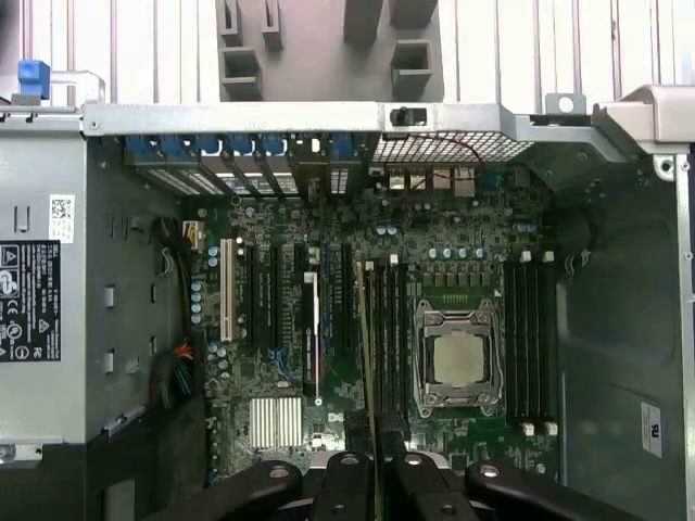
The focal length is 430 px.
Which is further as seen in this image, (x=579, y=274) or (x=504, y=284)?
(x=504, y=284)

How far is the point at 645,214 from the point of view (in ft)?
0.89

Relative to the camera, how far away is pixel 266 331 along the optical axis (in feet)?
1.22

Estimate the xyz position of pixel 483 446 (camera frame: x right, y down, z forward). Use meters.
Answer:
(0.120, 0.159, 0.376)

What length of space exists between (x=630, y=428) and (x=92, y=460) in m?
0.33

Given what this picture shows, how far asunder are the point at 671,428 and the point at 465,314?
161mm

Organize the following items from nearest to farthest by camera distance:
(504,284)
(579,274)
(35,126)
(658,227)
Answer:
(35,126), (658,227), (579,274), (504,284)

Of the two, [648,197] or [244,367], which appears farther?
[244,367]

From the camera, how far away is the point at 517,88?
1.336 feet

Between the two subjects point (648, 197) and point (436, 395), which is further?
point (436, 395)

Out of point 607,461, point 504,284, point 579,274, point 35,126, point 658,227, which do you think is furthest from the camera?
point 504,284

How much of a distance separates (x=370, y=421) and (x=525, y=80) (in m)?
0.38

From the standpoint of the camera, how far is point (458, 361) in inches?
14.56

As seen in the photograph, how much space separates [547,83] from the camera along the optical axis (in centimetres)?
40.8

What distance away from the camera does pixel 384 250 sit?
1.244 ft

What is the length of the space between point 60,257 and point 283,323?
18.3 centimetres

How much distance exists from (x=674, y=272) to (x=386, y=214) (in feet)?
0.69

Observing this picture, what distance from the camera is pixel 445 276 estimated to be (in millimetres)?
378

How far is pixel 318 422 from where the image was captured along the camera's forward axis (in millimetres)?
372

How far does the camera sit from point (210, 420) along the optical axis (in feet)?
1.20

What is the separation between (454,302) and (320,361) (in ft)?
0.42

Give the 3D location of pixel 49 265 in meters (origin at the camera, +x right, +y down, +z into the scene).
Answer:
(-0.158, 0.000, 0.225)

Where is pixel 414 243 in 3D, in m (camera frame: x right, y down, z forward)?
(0.059, -0.020, 0.379)
